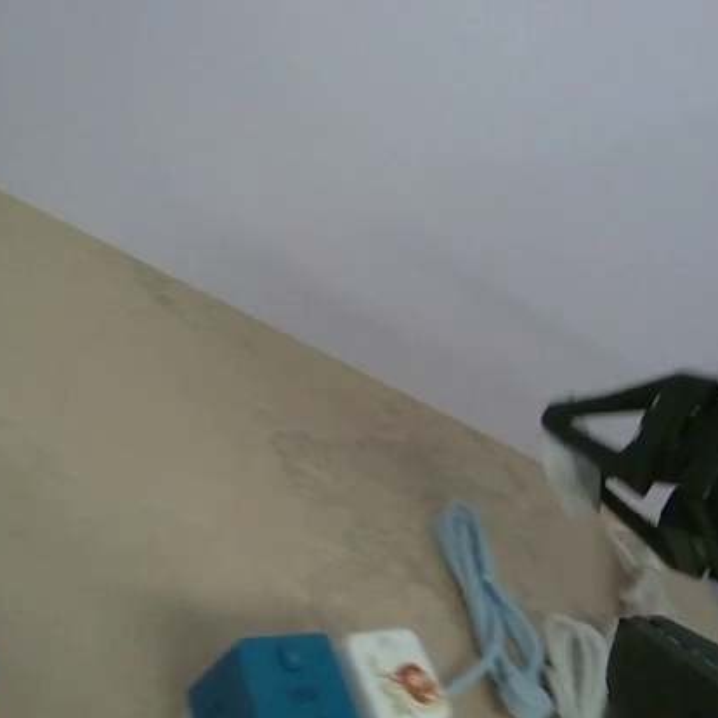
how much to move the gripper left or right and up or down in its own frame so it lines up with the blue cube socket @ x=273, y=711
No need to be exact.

left by 1 cm, then down by 19 cm

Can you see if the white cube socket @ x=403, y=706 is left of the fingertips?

no

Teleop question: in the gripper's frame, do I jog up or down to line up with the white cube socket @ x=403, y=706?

down

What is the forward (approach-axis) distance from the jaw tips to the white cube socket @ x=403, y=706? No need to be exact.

18 cm

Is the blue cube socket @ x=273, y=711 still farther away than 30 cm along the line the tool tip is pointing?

no

